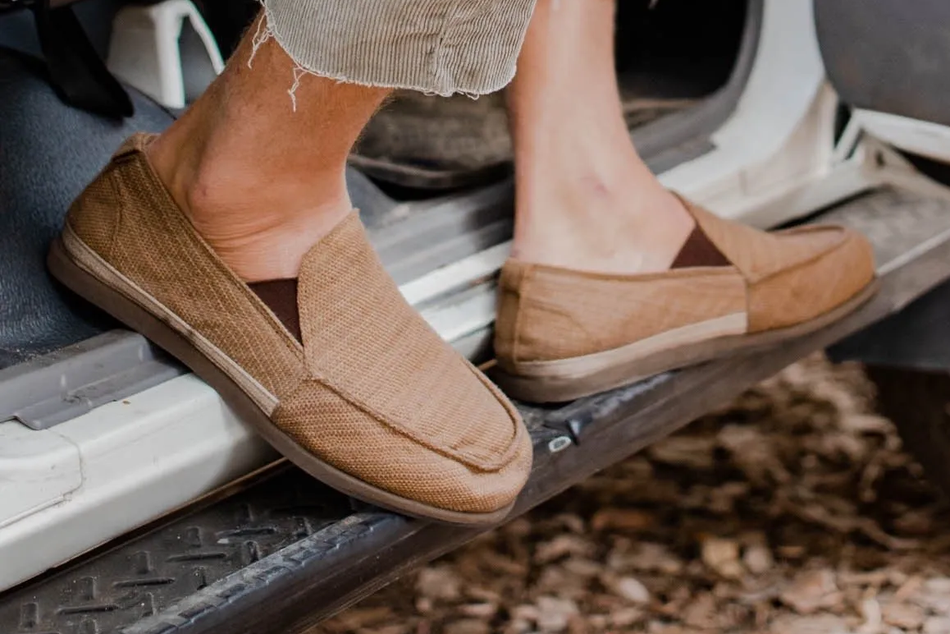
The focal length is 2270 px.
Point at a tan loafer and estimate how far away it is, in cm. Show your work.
Pixel: (314, 374)
Edge pixels: (71, 206), (518, 488)
Apparent size = √((518 - 71)² + (488 - 206)²) = 529 px
True size ≈ 26.9 cm
Depth = focal length · true size / apparent size = 2270 · 26.9 / 529 = 115.4 cm
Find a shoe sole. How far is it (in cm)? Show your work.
Pixel: (227, 387)
Edge pixels: (50, 254), (496, 522)
Apparent size = √((496 - 50)² + (522 - 254)²) = 520 px
True size ≈ 26.9 cm
Depth = focal length · true size / apparent size = 2270 · 26.9 / 520 = 117.4 cm
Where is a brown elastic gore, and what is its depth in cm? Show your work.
Pixel: (281, 301)
Edge pixels: (267, 281), (302, 342)
Apparent size = √((302 - 267)² + (342 - 281)²) = 70 px
True size ≈ 3.6 cm
Depth = focal length · true size / apparent size = 2270 · 3.6 / 70 = 116.7 cm
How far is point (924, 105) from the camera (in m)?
1.446
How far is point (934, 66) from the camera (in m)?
1.424
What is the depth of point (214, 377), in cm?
116.5
